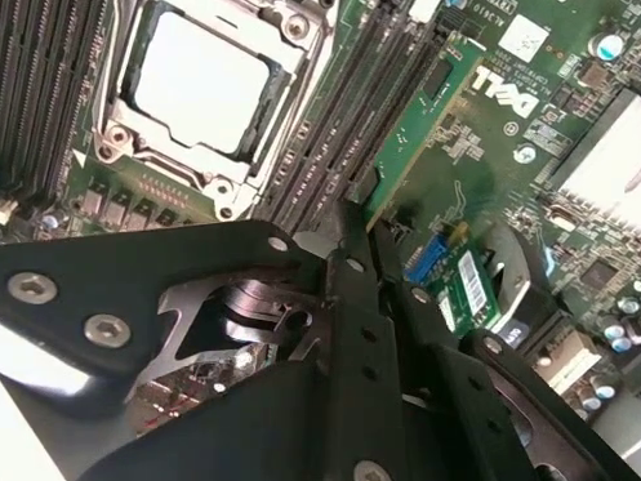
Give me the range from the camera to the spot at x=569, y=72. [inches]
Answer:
7.2 inches.
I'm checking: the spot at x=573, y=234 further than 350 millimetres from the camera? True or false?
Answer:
False.
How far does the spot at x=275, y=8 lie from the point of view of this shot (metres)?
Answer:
0.180 metres.
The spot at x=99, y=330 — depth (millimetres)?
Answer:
73 millimetres.
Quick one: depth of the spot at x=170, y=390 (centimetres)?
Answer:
26.1 centimetres.
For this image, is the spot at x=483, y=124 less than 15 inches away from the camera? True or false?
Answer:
True.
